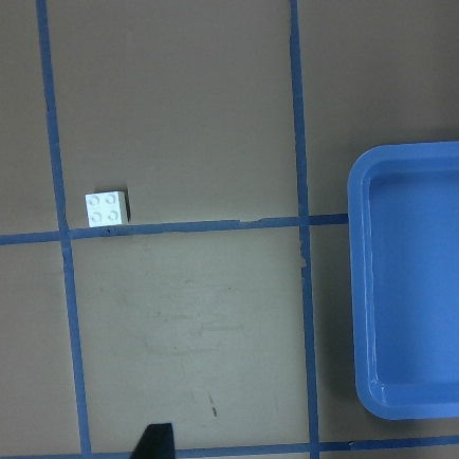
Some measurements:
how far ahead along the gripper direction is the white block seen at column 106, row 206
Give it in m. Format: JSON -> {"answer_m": 0.320}
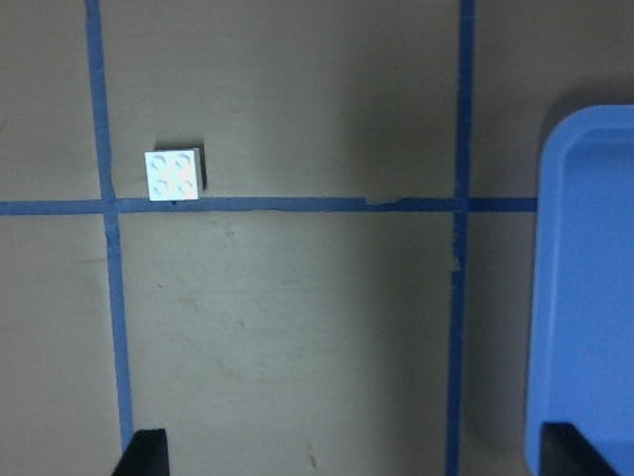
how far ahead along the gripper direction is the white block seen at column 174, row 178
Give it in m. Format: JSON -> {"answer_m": 0.242}
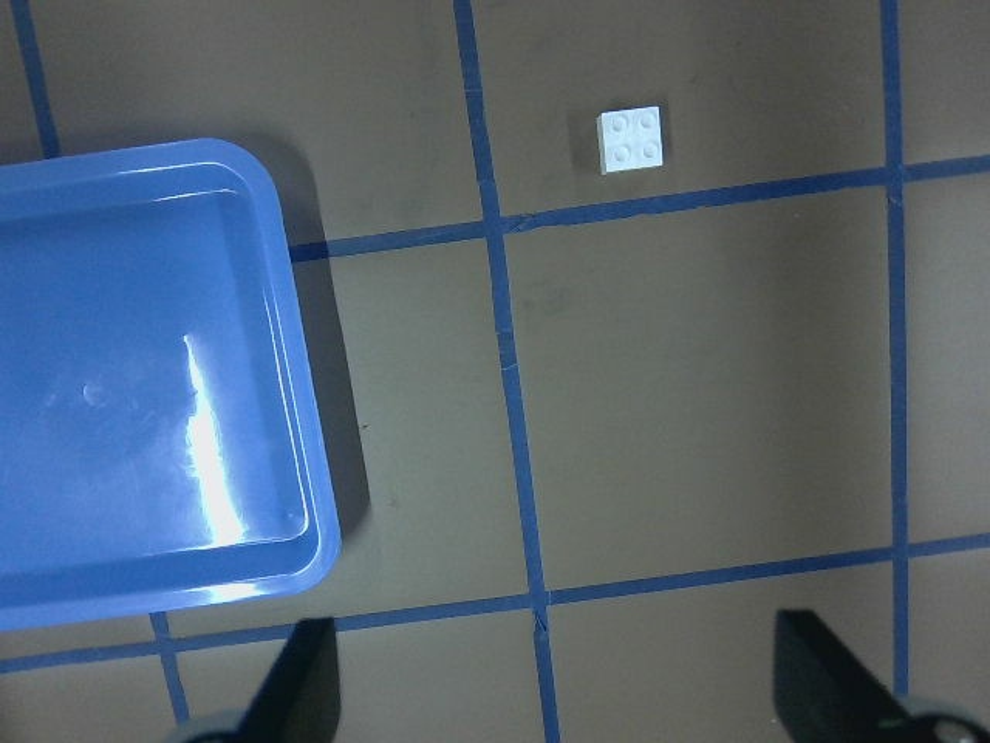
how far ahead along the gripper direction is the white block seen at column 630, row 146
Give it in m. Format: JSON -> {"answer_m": 0.252}
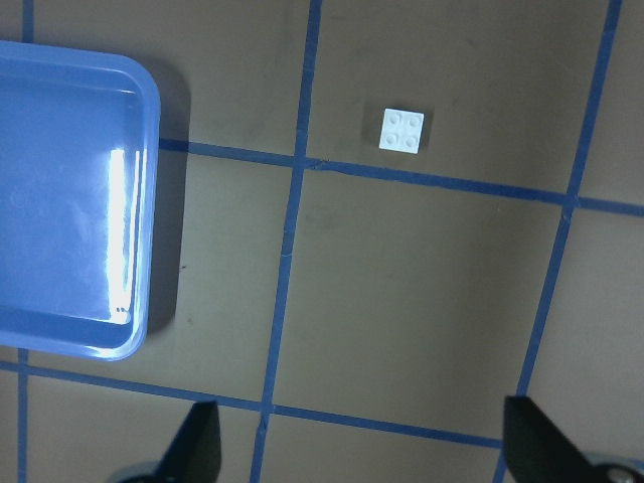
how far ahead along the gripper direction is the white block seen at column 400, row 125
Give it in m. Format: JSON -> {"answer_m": 0.233}
